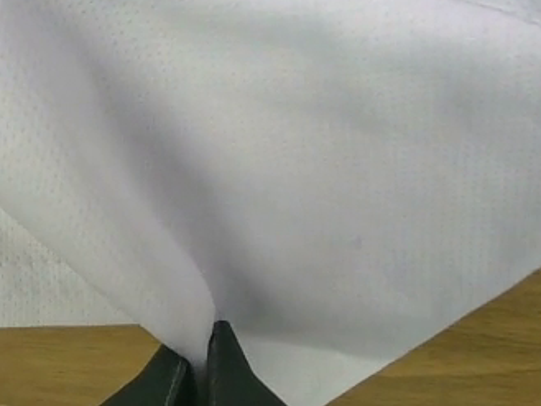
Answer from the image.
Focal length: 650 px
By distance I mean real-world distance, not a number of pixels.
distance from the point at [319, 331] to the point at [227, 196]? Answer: Roughly 4.1 centimetres.
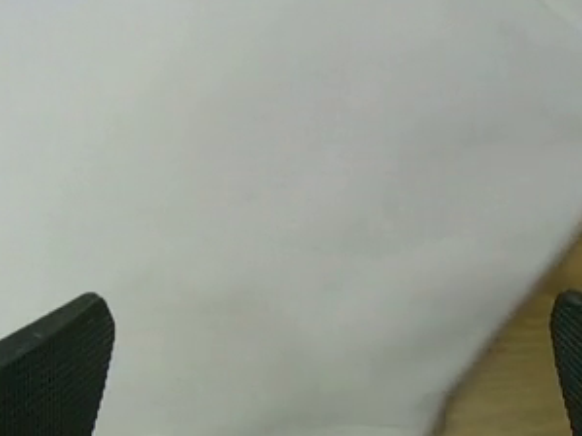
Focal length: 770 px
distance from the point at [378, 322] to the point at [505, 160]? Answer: Roughly 6.7 centimetres.
